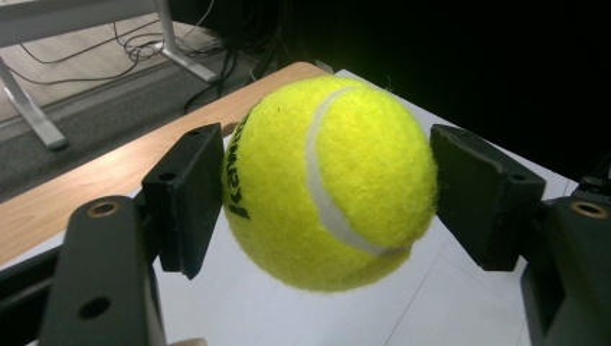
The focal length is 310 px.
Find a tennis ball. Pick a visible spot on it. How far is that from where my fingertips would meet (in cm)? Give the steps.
Where the fingertips would meet: pixel (318, 159), depth ≈ 10.8 cm
Tennis ball: pixel (329, 175), depth ≈ 8.2 cm
Forward = object depth - fingertip depth = 8.2 - 10.8 = -2.6 cm
Right of the fingertips ≈ 0.2 cm
Down from the fingertips ≈ 0.5 cm
Straight-line distance = √(forward² + right² + down²) = √((-2.6)² + 0.2² + 0.5²) = 2.7 cm
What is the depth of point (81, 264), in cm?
5.7
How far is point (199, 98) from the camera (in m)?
1.65
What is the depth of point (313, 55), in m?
1.55
